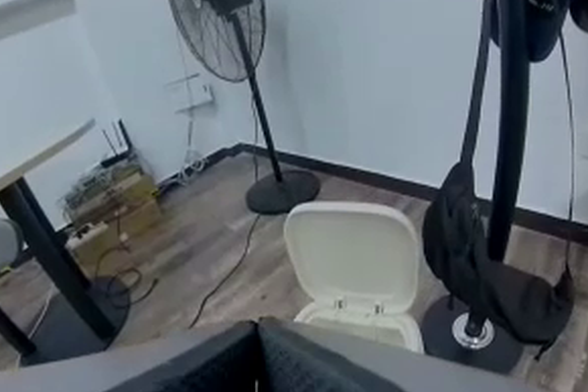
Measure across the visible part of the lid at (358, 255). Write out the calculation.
Physical span: about 18.8 cm
Edges: (288, 249), (418, 261)
Span in pixels = sqrt((418 - 288)^2 + (261 - 249)^2) = 131 px
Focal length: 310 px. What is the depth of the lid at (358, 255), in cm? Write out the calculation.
Depth = focal length * physical span / span in pixels = 310 * 18.8 / 131 = 44.5 cm
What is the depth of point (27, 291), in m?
1.486
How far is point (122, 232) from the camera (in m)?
1.752
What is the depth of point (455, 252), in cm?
46.5
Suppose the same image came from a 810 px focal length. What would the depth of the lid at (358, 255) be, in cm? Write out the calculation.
Depth = focal length * physical span / span in pixels = 810 * 18.8 / 131 = 116.2 cm
